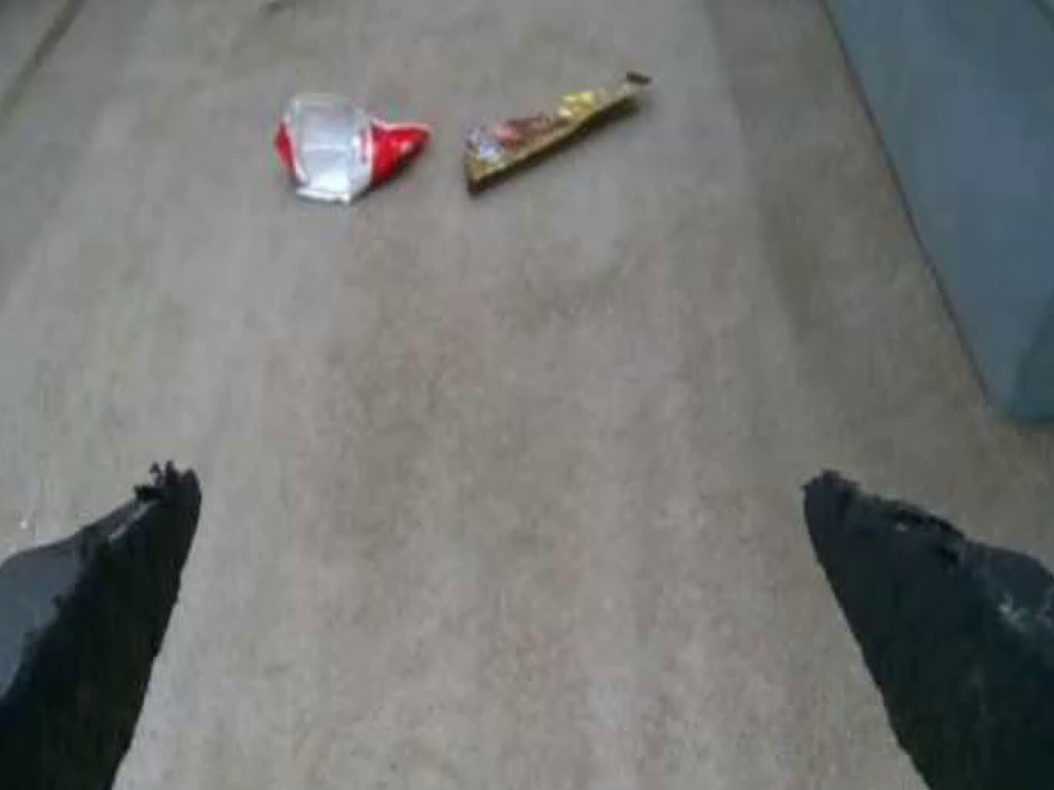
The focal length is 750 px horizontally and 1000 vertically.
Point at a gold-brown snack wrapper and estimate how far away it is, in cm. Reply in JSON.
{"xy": [506, 147], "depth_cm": 74.6}
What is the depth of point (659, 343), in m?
0.59
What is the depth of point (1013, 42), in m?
0.45
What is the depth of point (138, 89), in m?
1.02
